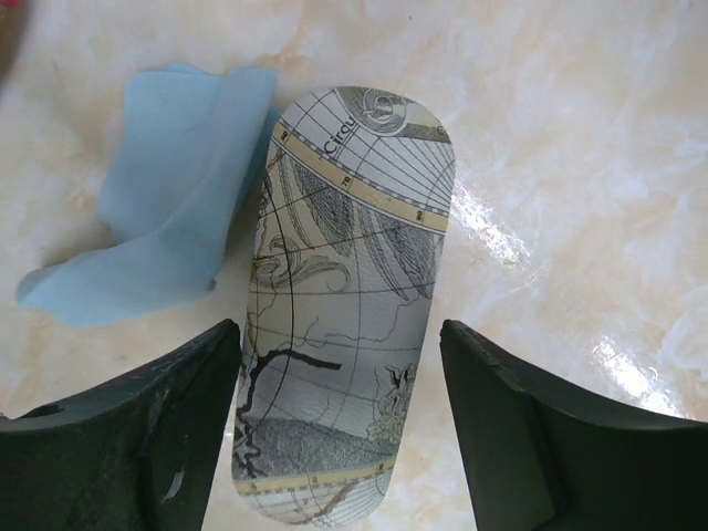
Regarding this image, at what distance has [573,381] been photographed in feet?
0.61

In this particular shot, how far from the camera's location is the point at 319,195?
0.411 feet

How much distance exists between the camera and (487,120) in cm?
16.0

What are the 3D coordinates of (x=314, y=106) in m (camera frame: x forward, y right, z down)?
(0.125, -0.011, -0.047)

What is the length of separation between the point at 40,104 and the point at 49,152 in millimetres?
16

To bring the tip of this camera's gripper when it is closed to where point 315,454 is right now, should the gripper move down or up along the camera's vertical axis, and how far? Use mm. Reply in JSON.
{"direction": "down", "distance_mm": 38}

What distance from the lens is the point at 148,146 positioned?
154 mm

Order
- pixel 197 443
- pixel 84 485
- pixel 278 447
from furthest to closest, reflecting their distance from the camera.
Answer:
pixel 278 447 → pixel 197 443 → pixel 84 485

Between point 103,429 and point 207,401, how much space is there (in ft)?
0.16

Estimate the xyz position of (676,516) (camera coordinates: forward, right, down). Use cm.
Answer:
(5.0, 3.8, 2.9)

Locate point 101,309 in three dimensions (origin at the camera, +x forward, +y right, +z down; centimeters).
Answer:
(14.9, -8.7, 1.4)

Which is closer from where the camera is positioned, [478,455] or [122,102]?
[478,455]

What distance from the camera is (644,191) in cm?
16.9

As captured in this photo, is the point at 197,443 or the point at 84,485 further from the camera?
the point at 197,443

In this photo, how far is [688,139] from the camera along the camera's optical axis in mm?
165

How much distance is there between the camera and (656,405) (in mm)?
192

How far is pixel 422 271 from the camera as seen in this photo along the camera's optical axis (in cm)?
13.2

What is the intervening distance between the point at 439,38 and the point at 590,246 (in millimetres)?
99

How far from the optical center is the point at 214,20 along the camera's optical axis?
0.15m

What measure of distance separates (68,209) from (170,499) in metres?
0.12

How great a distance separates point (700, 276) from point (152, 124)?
22.4 centimetres

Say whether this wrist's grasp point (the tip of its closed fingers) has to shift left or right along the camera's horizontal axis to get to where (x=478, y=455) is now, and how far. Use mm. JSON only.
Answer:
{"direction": "right", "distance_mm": 35}

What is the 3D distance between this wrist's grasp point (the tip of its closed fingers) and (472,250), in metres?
0.06

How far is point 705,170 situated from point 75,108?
0.782 feet

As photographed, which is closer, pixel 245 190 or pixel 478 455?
pixel 478 455

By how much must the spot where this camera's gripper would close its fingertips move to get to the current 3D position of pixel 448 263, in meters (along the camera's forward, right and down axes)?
(0.023, 0.041, -0.022)

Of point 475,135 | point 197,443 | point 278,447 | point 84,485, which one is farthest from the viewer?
point 475,135
